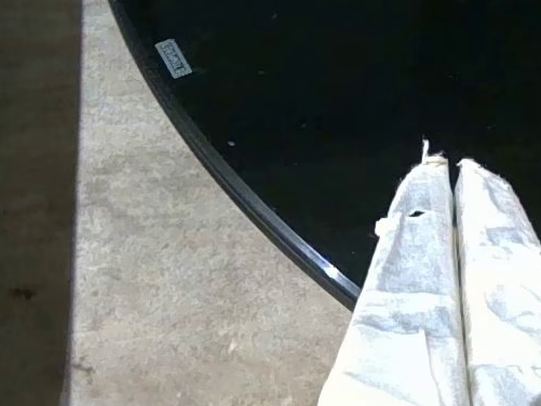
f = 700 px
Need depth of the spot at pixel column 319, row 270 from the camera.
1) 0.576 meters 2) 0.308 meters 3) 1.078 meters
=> 2
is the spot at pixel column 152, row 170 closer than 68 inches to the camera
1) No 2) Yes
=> 2
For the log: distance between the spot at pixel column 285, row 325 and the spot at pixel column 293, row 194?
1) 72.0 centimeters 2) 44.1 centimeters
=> 2
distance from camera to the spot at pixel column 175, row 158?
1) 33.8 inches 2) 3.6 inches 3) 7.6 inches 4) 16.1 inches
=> 1
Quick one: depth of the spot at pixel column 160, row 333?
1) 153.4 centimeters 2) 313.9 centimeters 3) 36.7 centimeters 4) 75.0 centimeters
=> 4
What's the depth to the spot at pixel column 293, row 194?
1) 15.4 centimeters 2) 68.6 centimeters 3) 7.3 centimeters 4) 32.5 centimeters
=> 4
